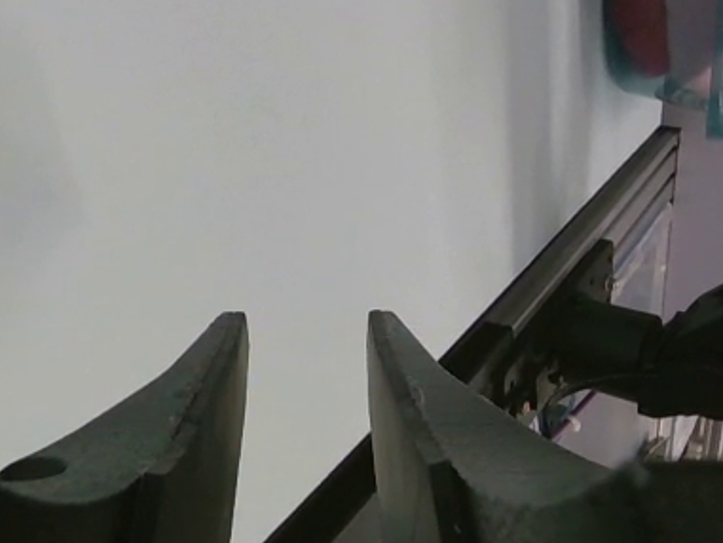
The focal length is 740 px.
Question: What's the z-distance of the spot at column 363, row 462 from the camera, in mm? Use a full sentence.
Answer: The range from the camera to the spot at column 363, row 462 is 376 mm.

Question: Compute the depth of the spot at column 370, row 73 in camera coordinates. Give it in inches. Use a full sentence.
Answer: The camera is separated from the spot at column 370, row 73 by 12 in.

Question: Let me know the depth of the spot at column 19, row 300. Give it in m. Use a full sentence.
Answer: Along the camera's viewing axis, the spot at column 19, row 300 is 0.19 m out.

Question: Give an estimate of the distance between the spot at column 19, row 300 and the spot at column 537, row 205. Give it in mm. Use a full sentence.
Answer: The 3D distance between the spot at column 19, row 300 and the spot at column 537, row 205 comes to 367 mm.

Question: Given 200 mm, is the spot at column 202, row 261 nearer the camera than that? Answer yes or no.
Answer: no

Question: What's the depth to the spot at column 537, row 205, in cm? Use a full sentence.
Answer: The range from the camera to the spot at column 537, row 205 is 49 cm.

